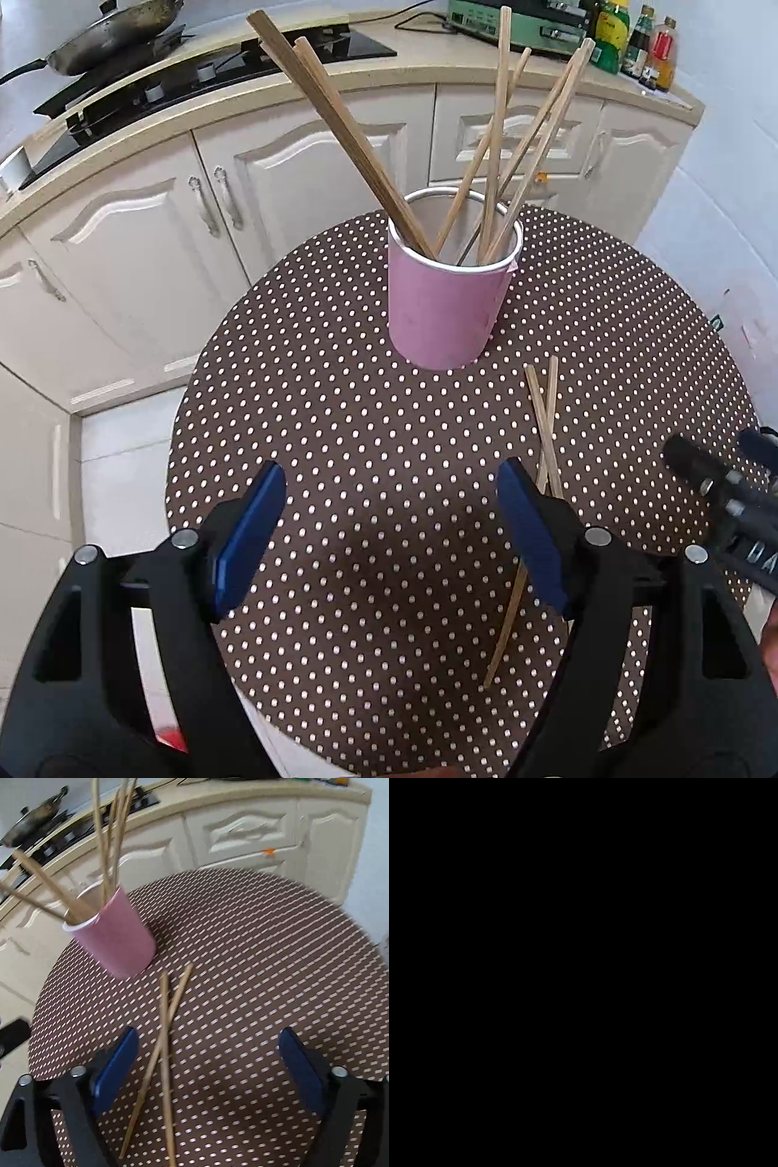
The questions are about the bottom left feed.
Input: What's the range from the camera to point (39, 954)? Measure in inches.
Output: 29.8 in
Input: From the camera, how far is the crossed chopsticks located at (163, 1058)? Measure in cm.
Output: 20.5 cm
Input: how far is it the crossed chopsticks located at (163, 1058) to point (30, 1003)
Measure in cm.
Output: 128.7 cm
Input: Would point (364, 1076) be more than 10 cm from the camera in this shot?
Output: yes
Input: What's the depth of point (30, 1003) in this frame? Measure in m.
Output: 0.999 m
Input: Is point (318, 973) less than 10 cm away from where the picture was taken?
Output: no
